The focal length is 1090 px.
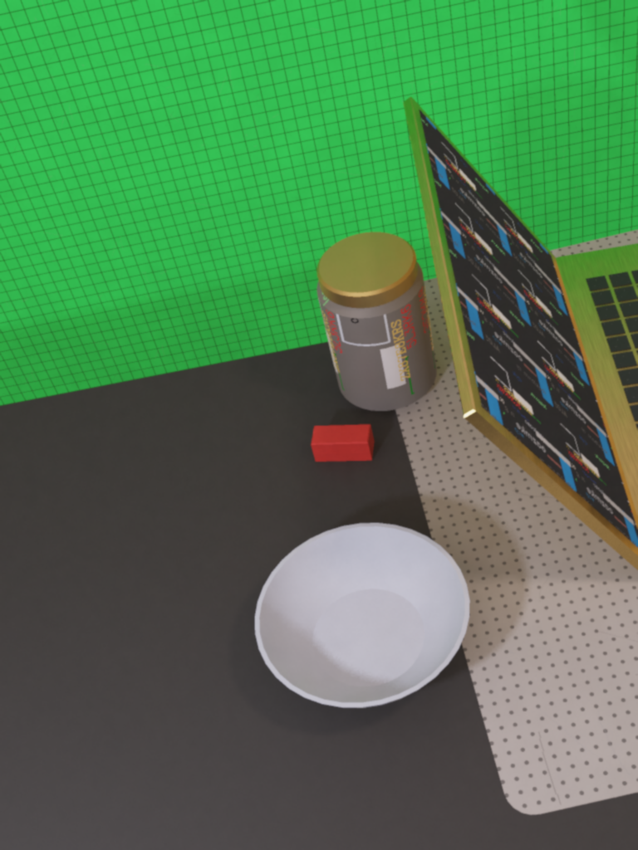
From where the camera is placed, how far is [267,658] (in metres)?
0.699

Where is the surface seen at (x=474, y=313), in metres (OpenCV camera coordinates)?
(0.098, -0.070, 0.688)

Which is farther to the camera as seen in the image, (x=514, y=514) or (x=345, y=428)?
(x=345, y=428)

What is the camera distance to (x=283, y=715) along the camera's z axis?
27.99 inches

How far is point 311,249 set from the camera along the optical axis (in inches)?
52.07

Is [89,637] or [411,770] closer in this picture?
[411,770]

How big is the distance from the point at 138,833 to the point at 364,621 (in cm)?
19.8

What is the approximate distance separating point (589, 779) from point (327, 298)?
379 millimetres

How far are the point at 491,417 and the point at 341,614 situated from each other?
0.678 ft

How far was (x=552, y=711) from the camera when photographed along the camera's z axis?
2.226 ft

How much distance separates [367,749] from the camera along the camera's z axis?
0.684 metres

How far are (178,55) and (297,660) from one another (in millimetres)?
689

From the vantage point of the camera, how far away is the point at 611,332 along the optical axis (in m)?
0.877

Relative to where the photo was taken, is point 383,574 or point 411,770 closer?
point 411,770

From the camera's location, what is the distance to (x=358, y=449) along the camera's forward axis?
2.752ft

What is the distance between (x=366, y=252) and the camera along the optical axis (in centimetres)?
82.1

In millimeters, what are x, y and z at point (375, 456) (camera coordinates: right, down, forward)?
(44, 24, 850)
